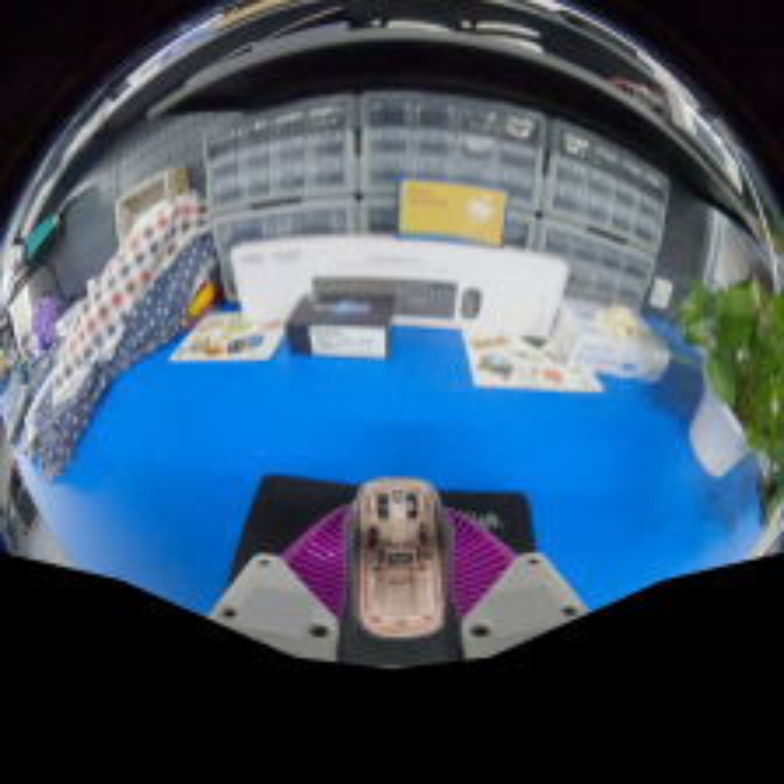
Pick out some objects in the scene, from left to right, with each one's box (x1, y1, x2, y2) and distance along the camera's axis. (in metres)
1. sticker sheet: [172, 312, 284, 360], 0.479 m
2. clear plastic drawer cabinet: [214, 200, 357, 301], 0.430 m
3. black mouse pad: [228, 476, 536, 584], 0.252 m
4. white keyboard box: [231, 238, 570, 340], 0.434 m
5. black small box: [287, 294, 396, 360], 0.393 m
6. clear plastic drawer cabinet: [360, 196, 536, 248], 0.428 m
7. yellow box: [399, 178, 508, 245], 0.357 m
8. sticker sheet: [462, 329, 602, 392], 0.427 m
9. white tissue pack: [550, 301, 668, 382], 0.371 m

